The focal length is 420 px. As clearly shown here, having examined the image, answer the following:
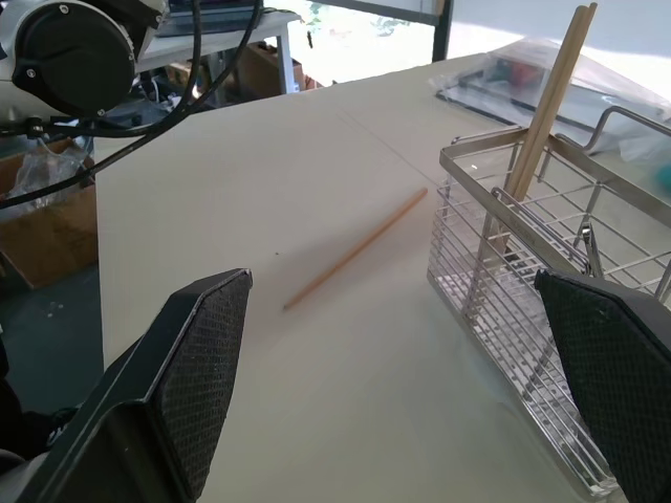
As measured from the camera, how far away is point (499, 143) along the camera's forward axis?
29.2cm

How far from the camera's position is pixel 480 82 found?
0.706m

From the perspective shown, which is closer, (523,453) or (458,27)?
(523,453)

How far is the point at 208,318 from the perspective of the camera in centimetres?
7.5

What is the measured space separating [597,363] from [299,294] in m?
0.314

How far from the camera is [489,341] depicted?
1.067 ft

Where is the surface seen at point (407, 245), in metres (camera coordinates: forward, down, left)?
(0.425, -0.006, -0.078)

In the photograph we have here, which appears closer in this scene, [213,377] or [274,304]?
[213,377]

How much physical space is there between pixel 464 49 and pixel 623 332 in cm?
114.5

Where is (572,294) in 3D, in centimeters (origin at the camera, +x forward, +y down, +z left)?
(8.6, 0.9, -5.1)

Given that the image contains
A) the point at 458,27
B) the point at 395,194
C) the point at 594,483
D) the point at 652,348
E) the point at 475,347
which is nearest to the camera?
the point at 652,348

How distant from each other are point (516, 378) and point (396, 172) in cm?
31.1

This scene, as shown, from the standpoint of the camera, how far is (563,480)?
252 millimetres

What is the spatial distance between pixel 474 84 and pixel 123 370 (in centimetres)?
76.6

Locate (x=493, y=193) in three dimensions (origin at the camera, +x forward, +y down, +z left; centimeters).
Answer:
(23.8, -3.4, -9.4)

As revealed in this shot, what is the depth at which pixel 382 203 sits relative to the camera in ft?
1.586

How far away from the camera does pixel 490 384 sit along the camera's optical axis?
0.304 metres

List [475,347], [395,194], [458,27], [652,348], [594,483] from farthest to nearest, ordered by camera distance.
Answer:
[458,27]
[395,194]
[475,347]
[594,483]
[652,348]

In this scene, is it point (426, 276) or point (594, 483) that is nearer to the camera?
point (594, 483)

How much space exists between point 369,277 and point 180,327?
1.091 ft

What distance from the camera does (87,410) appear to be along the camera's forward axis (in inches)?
2.19

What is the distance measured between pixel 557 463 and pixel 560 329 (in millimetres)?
224

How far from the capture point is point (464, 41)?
1.034 m
